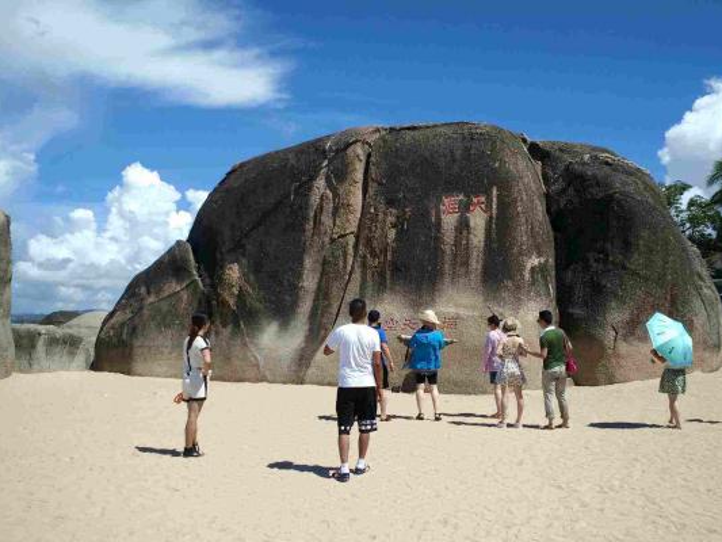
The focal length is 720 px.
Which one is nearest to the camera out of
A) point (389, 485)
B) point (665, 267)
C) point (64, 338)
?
point (389, 485)

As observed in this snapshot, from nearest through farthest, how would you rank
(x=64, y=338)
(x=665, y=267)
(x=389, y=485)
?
(x=389, y=485) < (x=665, y=267) < (x=64, y=338)

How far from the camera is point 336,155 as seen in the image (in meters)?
14.5

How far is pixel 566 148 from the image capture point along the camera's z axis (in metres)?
14.3

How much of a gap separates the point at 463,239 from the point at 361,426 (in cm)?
711

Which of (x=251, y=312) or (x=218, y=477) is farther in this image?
(x=251, y=312)

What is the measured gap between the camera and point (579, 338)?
42.1ft

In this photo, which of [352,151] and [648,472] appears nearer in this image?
[648,472]

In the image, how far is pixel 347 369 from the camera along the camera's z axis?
6580 mm

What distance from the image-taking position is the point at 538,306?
1284 cm

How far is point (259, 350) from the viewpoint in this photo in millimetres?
13866

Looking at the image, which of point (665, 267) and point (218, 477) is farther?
point (665, 267)

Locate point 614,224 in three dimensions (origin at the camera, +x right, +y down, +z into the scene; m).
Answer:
(4.64, -0.86, 13.10)

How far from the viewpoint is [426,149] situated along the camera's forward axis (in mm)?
13923

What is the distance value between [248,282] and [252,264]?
0.37m

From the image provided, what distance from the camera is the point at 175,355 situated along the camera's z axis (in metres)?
14.2

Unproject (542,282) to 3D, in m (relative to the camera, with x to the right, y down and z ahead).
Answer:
(3.30, 0.21, 13.05)

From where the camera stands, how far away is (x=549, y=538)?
4.97 metres

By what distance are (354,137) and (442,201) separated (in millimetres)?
2368

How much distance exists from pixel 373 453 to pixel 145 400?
505 centimetres

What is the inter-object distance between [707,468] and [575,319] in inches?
244

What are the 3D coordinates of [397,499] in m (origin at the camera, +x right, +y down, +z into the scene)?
(0.30, 1.87, 5.92)

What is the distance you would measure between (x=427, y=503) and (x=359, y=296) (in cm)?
785
